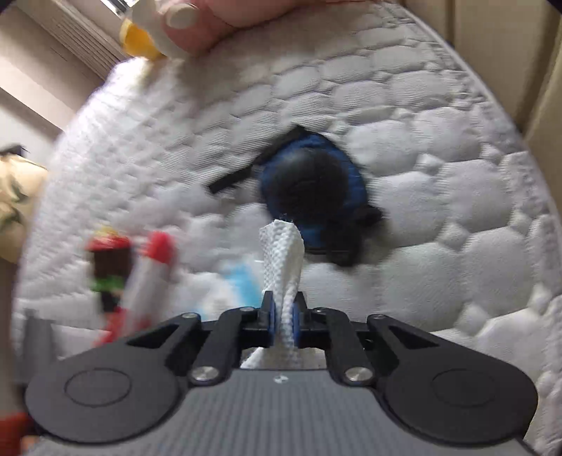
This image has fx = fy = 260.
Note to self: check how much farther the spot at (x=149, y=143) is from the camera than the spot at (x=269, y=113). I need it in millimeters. 123
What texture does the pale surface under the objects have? Quilted and puffy
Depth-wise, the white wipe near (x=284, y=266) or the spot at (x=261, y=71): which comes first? white wipe near (x=284, y=266)
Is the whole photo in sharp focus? No, much of it is blurred, especially the things on the left.
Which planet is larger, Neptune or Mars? Neptune
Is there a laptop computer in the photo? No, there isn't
